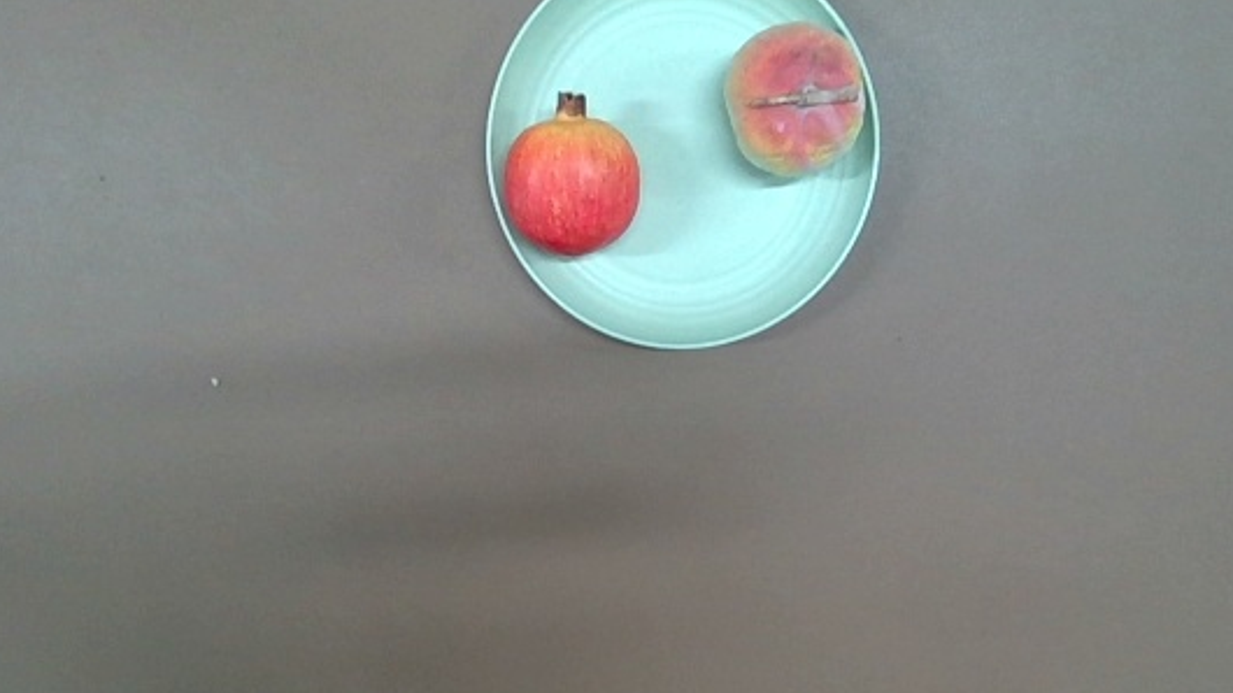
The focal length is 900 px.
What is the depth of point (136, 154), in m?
0.56
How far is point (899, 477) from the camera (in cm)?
57.9
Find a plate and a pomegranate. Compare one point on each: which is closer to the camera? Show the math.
Plate: pixel (729, 247), depth ≈ 54.6 cm
Pomegranate: pixel (573, 177), depth ≈ 48.1 cm
Depths: 48.1 < 54.6
Closer: pomegranate
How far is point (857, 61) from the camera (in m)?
0.47
